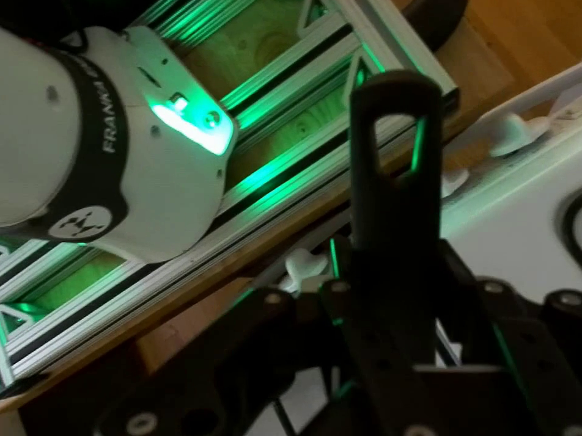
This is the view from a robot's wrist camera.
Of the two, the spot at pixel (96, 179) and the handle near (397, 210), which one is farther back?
the spot at pixel (96, 179)
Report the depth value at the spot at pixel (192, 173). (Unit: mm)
roughly 342 mm
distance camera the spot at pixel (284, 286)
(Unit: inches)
roughly 15.4 in
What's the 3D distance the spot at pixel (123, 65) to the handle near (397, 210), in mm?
roughly 270 mm
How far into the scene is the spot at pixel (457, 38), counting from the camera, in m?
roughly 0.371 m
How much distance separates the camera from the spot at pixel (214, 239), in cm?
roughly 37.9 cm
